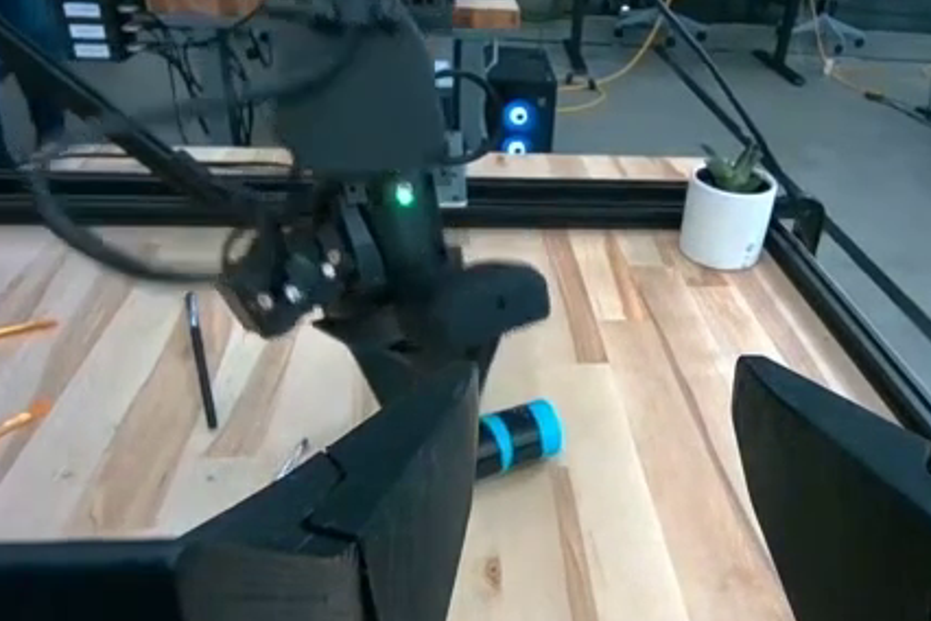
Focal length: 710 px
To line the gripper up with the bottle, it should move 3.3 centimetres left and 16.4 centimetres down.
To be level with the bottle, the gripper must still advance 24.6 centimetres.
